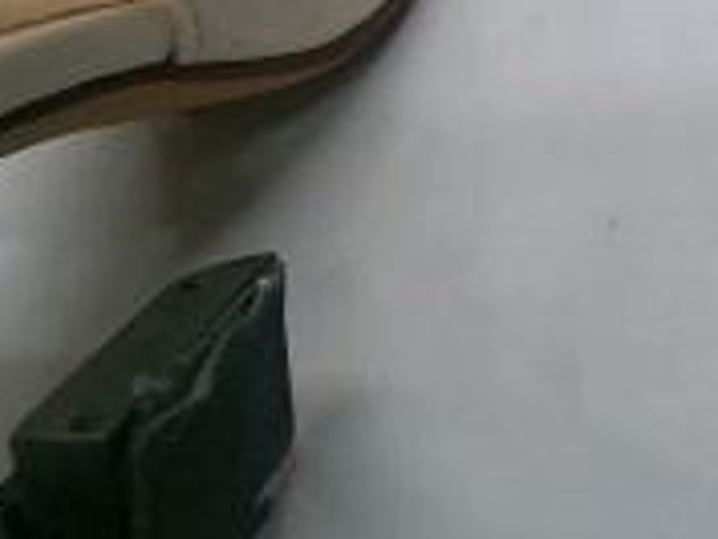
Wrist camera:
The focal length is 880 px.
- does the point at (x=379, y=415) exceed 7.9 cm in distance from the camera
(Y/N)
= Y
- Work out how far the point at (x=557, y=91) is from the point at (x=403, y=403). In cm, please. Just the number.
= 4.9
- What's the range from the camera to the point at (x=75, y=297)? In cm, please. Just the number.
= 13.8
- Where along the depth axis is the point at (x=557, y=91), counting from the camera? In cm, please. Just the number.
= 12.1
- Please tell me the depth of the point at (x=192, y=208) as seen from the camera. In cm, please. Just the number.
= 14.1
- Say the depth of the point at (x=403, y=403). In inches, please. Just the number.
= 4.2
